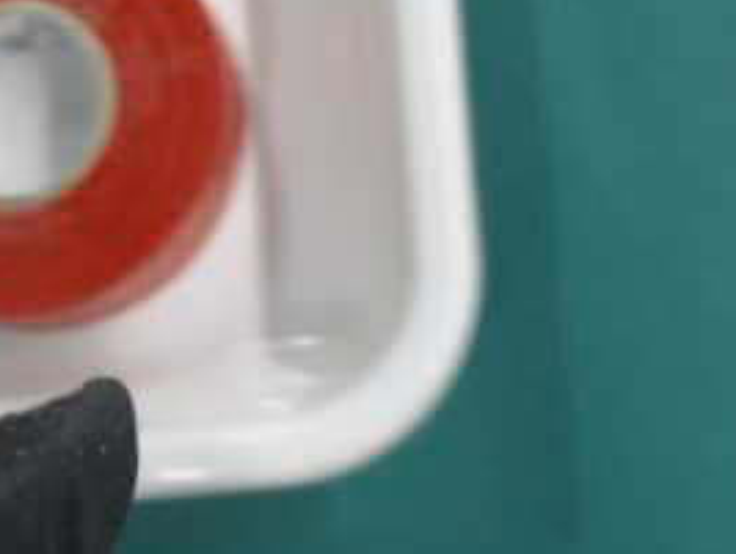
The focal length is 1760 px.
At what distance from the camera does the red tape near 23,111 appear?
32 cm.
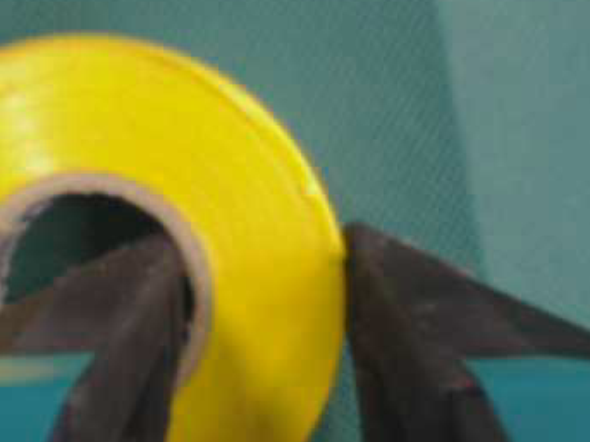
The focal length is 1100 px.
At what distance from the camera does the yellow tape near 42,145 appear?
14 cm.
